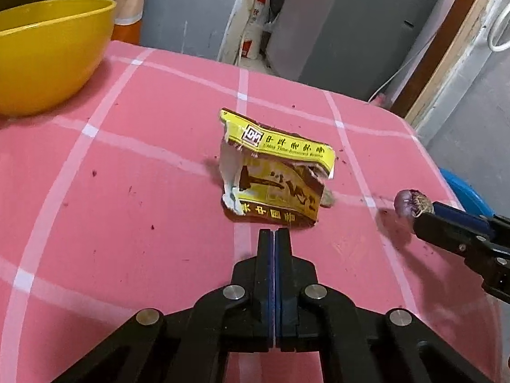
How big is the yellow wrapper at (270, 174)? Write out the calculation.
Physical span ≈ 6.0 cm
Edges: (219, 157), (322, 193)
Span in the image = sqrt((322 - 219)^2 + (193 - 157)^2) = 109 px
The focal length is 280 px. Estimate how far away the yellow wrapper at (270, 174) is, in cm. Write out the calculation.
Depth = focal length * physical span / span in the image = 280 * 6.0 / 109 = 15.4 cm
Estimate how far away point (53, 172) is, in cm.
11.8
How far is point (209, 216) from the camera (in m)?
0.15
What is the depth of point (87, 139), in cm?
14.4
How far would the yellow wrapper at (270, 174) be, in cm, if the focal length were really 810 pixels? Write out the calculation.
Depth = focal length * physical span / span in the image = 810 * 6.0 / 109 = 44.6 cm
